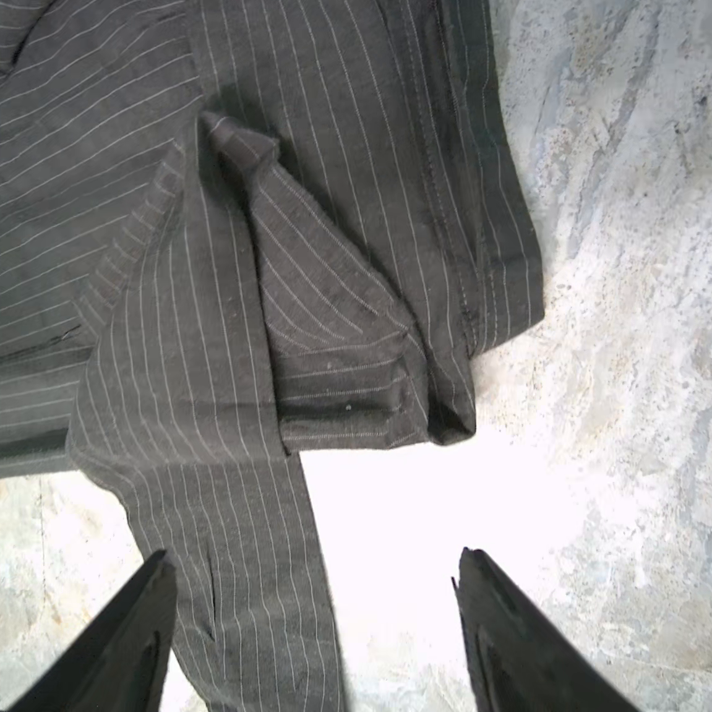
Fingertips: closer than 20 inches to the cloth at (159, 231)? yes
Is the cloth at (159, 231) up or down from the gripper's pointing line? up
